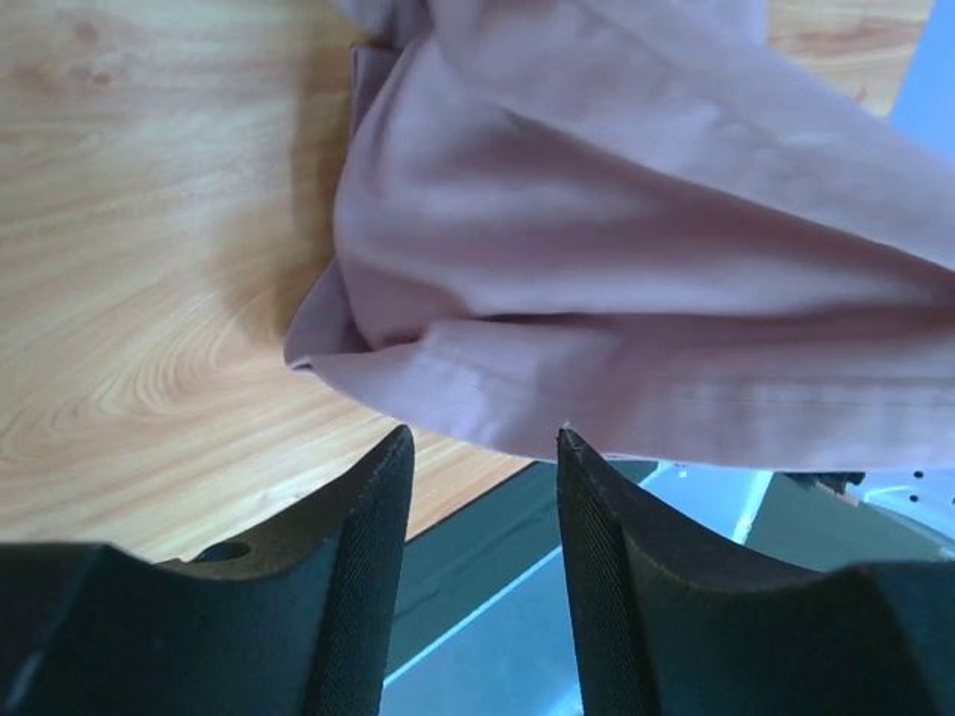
- How far should you strafe to line up with the pink cloth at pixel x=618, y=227? Give it in cm. A rough figure will do. Number only. Use signs: + is left.
= -4
- How far in front of the end effector tip, along its axis, is the pink cloth? Give it in cm. A rough figure will do. Number only.
= 7
